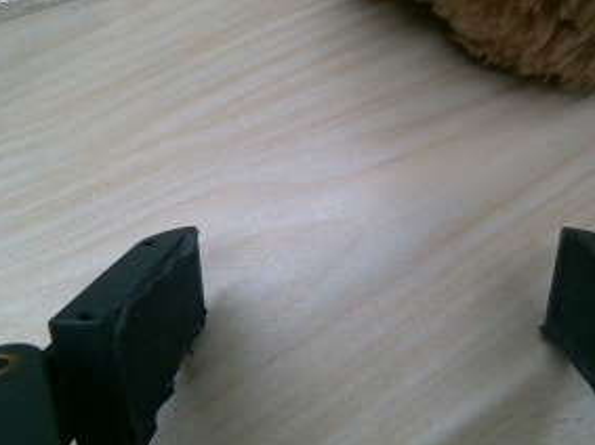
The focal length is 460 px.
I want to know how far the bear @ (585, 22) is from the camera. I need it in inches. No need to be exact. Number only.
4
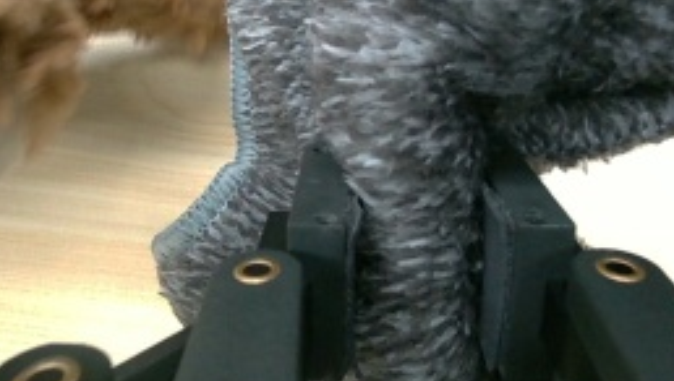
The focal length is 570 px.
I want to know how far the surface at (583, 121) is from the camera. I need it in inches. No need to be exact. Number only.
4
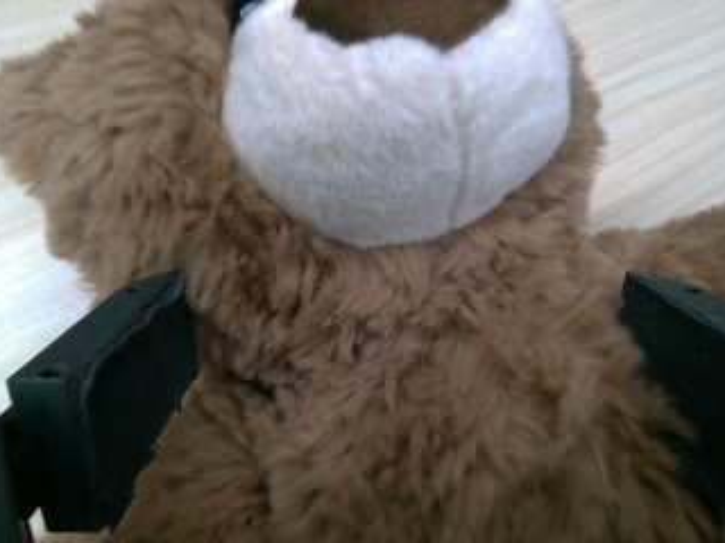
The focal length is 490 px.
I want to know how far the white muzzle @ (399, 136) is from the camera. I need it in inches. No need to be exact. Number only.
3
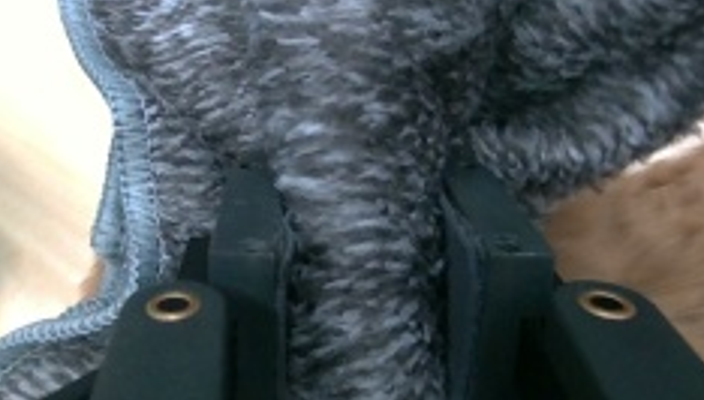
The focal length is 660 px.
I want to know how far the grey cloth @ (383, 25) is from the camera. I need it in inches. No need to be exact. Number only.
3
